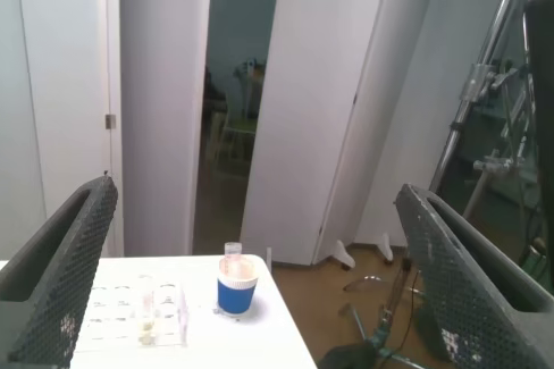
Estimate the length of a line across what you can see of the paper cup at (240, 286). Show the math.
Physical size ≈ 6.2 cm
Endpoints: (218, 286), (254, 286)
Apparent size = 254 - 218 = 36 px
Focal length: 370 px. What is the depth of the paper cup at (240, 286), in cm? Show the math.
Depth = focal length · physical size / apparent size = 370 · 6.2 / 36 = 63.7 cm
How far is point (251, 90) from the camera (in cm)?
377.0
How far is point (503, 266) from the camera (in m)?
0.08
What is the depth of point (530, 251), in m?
1.49
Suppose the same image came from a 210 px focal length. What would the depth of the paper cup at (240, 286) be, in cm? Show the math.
Depth = focal length · physical size / apparent size = 210 · 6.2 / 36 = 36.2 cm
